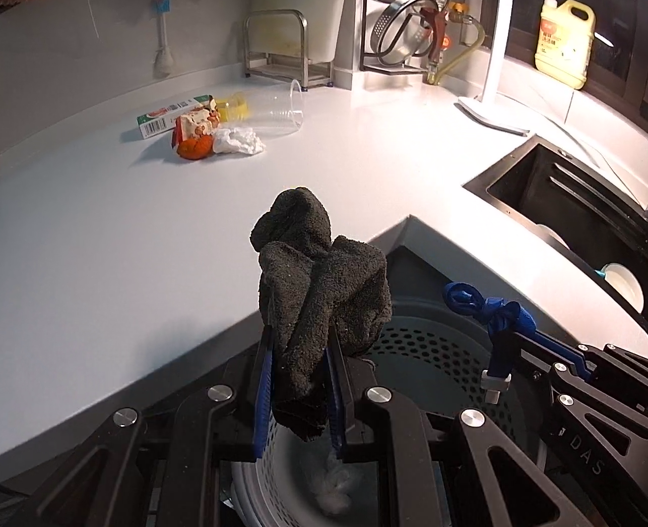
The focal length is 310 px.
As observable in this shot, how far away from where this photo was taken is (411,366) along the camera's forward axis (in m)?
0.343

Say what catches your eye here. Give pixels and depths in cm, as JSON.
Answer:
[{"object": "counter", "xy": [108, 273], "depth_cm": 19.8}, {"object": "dark rag", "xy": [319, 283], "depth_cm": 12.1}]

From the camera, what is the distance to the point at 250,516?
0.505 feet

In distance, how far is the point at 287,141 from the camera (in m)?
0.362

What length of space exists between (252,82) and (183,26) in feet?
0.697

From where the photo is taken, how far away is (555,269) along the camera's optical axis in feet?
0.762

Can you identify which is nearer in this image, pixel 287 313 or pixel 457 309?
pixel 287 313

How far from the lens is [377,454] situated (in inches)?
2.55

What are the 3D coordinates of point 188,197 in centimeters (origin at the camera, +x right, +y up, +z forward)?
(-12.8, 6.3, 26.9)

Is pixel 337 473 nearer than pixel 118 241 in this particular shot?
No

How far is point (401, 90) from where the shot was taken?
600 millimetres

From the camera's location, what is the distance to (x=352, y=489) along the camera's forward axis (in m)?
0.345

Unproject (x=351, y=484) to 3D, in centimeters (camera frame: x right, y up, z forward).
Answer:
(4.5, -30.8, 35.1)

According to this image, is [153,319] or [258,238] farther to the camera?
[153,319]

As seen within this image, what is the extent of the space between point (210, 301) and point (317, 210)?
10.2 centimetres

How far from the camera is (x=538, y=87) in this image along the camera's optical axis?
507mm

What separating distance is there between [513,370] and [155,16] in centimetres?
76.4

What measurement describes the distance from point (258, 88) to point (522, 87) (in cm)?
61.7
